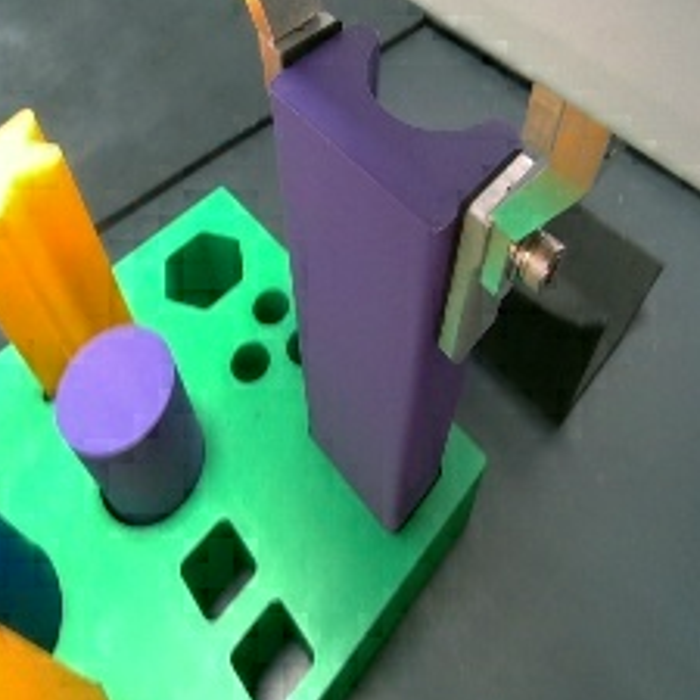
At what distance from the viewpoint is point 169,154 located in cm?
41.6

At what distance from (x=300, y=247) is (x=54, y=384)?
0.179 meters

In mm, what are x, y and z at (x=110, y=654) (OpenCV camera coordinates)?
(-101, 96, 204)

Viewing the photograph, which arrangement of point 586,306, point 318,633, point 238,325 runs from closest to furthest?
point 318,633, point 238,325, point 586,306

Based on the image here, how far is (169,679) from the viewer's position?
199 millimetres

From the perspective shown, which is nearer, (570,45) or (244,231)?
(570,45)

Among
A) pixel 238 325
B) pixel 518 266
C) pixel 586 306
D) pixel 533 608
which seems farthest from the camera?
pixel 586 306

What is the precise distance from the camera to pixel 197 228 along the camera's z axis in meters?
0.324

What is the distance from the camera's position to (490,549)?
270mm

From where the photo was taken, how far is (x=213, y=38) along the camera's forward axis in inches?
16.84

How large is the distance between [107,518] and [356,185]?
18.7 centimetres

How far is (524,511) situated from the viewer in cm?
27.9

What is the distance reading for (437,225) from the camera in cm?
10.4

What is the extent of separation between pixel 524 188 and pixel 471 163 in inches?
0.65

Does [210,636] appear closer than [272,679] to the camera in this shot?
Yes

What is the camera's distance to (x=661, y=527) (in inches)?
10.74

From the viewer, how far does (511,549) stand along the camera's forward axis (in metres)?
0.270

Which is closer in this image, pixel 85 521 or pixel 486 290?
pixel 486 290

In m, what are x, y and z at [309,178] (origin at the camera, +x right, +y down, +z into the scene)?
(-0.011, -0.036, 0.134)

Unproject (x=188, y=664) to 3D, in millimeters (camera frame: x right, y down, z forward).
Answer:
(-67, 98, 202)

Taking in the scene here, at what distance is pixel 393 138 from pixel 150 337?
5.72 inches

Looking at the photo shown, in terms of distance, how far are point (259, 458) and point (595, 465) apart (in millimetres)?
198
